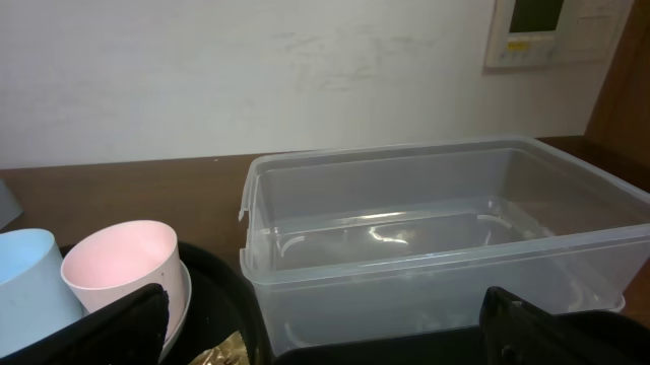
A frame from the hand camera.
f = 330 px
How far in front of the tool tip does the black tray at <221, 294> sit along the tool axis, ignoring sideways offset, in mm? 169 millimeters
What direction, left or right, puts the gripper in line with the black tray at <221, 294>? left
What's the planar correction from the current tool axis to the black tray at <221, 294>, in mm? left 97 millimeters / down 158 millimeters
